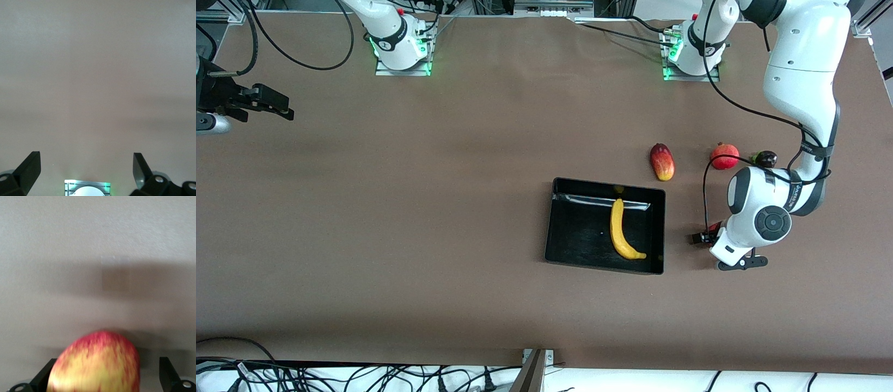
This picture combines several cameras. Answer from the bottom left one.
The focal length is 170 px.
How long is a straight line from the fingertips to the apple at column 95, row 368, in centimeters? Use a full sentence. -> The separation between the fingertips and the apple at column 95, row 368 measures 6.6 centimetres.
